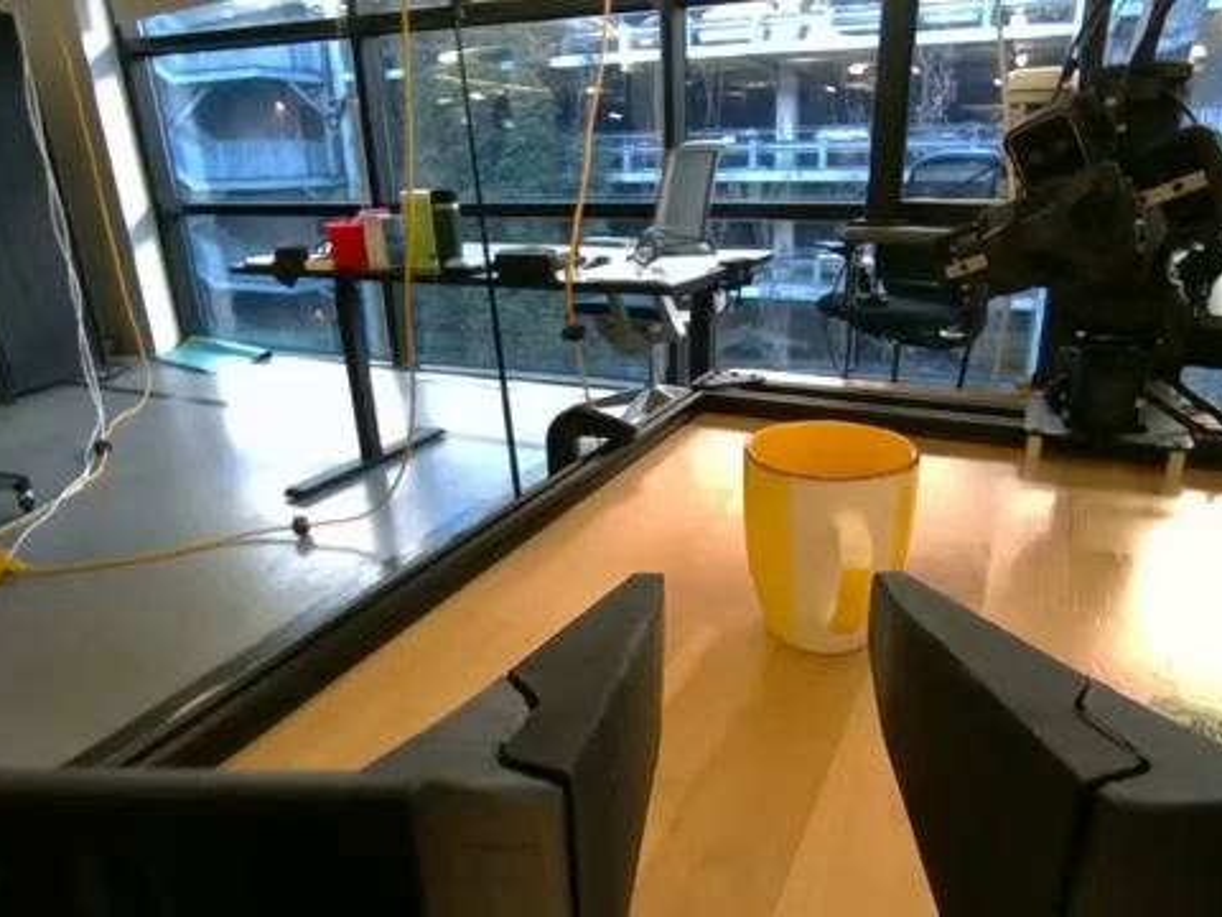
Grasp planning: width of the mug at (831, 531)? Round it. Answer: 8 centimeters
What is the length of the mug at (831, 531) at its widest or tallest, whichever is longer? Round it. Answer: 12 centimeters
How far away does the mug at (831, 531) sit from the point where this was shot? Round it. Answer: 38 centimeters
